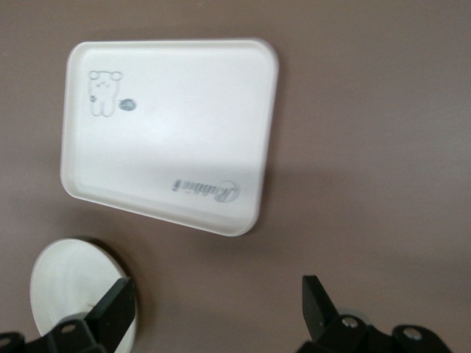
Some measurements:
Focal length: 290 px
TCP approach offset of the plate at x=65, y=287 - 26.3 centimetres
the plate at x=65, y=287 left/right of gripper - left
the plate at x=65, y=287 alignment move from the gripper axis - left 25.4 centimetres, then down 14.2 centimetres
